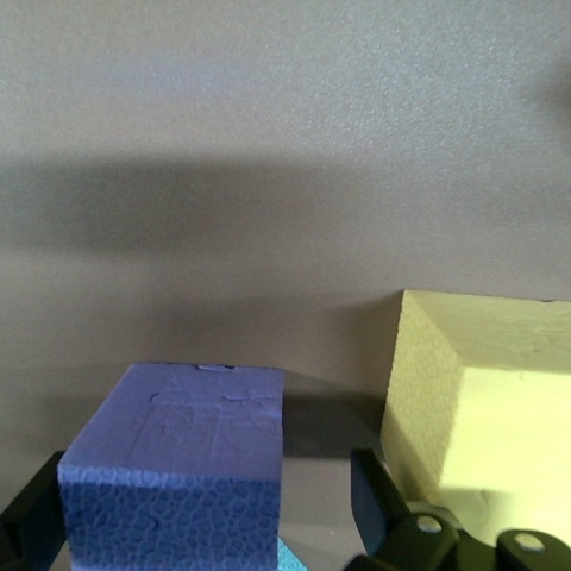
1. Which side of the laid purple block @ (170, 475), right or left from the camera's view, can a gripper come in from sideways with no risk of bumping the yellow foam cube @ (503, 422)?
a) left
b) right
a
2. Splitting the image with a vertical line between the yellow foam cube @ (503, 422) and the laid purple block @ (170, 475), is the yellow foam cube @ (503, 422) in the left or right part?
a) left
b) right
b
